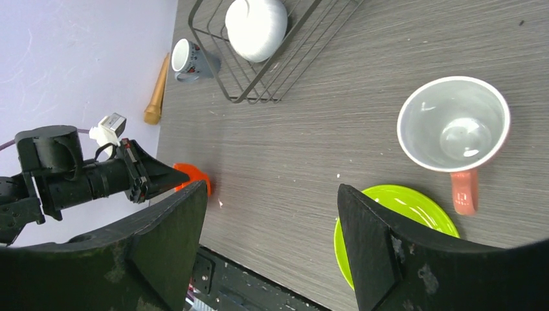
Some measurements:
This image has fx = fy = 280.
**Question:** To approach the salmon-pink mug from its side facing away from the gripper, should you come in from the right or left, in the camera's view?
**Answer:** Right

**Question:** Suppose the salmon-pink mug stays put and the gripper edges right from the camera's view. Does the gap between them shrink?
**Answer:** Yes

